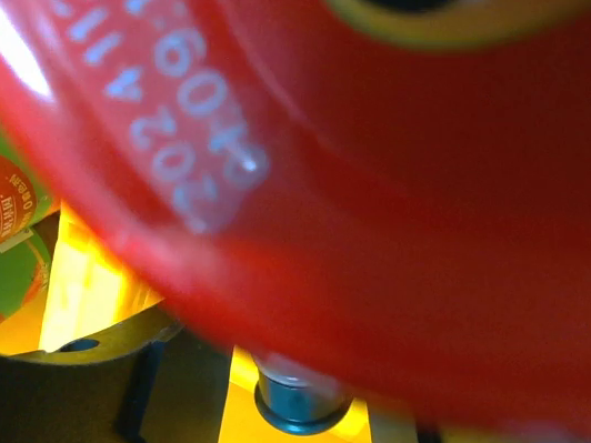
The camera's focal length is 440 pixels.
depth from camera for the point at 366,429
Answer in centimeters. 21.4
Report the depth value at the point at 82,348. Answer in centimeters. 7.6
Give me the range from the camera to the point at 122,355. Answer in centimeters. 6.9
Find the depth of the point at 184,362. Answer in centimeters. 8.7
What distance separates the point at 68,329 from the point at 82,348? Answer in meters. 0.048
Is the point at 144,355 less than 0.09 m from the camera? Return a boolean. true
